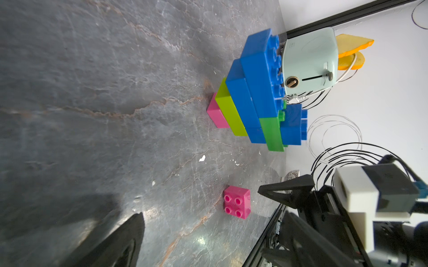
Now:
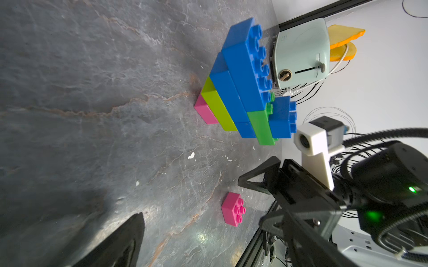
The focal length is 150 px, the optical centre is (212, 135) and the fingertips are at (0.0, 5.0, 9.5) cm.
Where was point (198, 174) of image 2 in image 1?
[208, 176]
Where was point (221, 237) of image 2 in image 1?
[226, 241]
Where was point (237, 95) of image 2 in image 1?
[251, 101]
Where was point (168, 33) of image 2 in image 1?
[186, 40]
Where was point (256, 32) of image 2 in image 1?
[274, 43]
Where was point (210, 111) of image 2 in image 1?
[222, 115]
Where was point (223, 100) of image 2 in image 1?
[236, 106]
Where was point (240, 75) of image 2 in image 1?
[256, 83]
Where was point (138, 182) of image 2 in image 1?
[154, 182]
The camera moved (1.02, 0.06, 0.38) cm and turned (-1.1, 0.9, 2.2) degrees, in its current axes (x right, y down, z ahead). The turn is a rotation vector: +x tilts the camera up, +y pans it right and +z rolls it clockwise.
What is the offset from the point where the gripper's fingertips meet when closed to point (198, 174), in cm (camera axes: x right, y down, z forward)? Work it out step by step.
Match in image 1: (208, 176)
Lens distortion: small
Without the rotation = (208, 176) rotated by (1.1, -0.9, -2.2) degrees = (207, 173)
Parallax in x = 207 - 198 = 9 px, too small to triangulate
Depth by eye: about 17.8 cm
Right of the camera: about -1.6 cm
Down from the camera: about 4.4 cm
Offset = (right, down, depth) - fingertips = (-1.6, 4.4, 17.8) - (0.0, 5.0, 9.5) = (-1.6, -0.6, 8.3) cm
Would the fingertips close on that exact spot? no
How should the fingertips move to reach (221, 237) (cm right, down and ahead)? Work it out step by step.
Match in image 1: (226, 241)
Lens distortion: small
Without the rotation = (226, 241) rotated by (1.1, -0.9, -2.2) degrees = (227, 236)
Parallax in x = 227 - 221 = 6 px, too small to triangulate
Depth by eye: about 21.9 cm
Right of the camera: about 1.2 cm
Down from the camera: about 14.0 cm
Offset = (right, down, depth) - fingertips = (1.2, 14.0, 21.9) - (0.0, 5.0, 9.5) = (1.2, 9.0, 12.4) cm
Would the fingertips close on that exact spot? no
